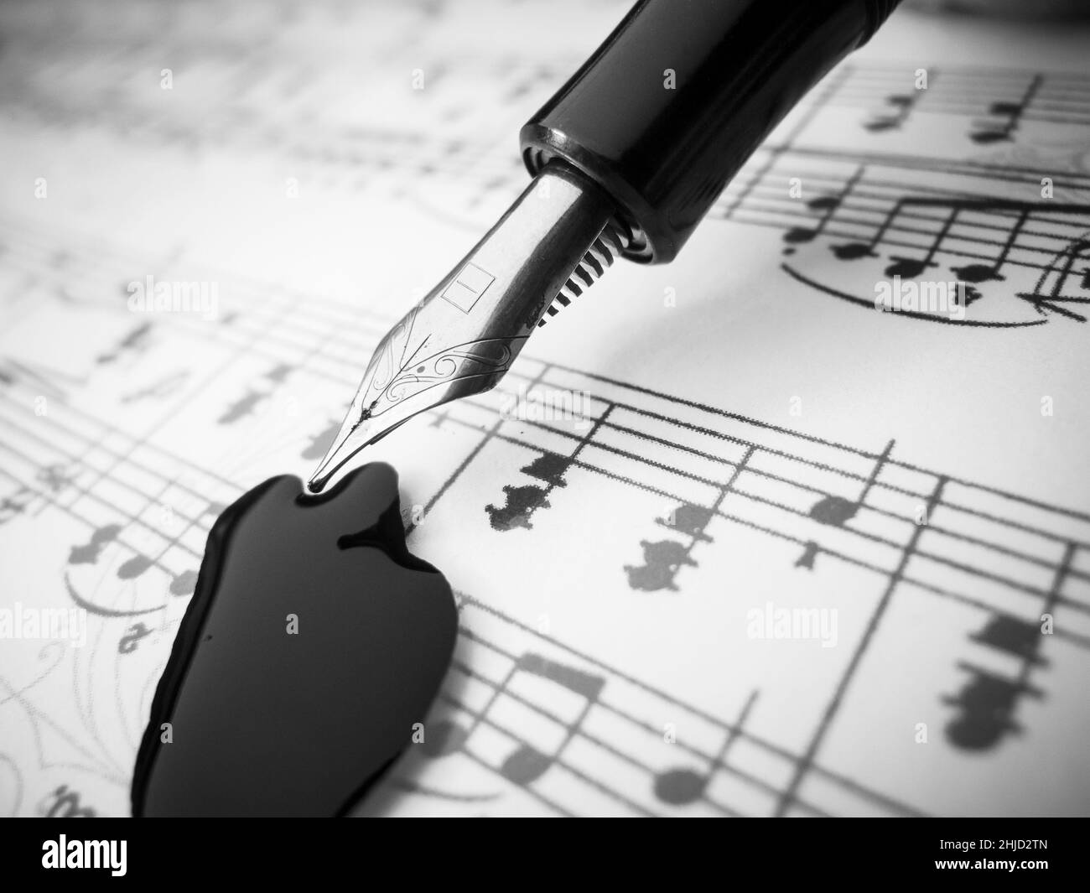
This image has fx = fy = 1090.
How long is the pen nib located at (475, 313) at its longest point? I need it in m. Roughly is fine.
0.02 m.
